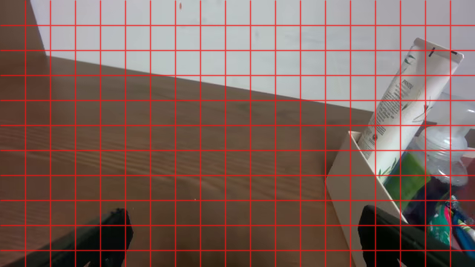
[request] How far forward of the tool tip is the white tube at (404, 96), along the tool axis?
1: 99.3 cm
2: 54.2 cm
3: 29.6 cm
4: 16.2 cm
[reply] 4
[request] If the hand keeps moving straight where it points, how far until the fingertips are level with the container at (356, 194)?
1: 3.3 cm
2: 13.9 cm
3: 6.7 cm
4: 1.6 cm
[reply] 2
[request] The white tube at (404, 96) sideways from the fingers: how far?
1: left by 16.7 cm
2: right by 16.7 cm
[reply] 2
